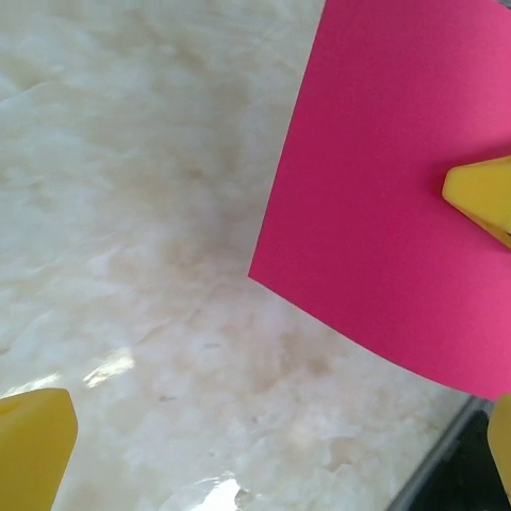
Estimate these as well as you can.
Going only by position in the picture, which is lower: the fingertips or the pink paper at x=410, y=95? The fingertips
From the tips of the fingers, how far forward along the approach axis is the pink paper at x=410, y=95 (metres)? Roughly 0.136 metres
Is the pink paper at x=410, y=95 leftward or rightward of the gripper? Right
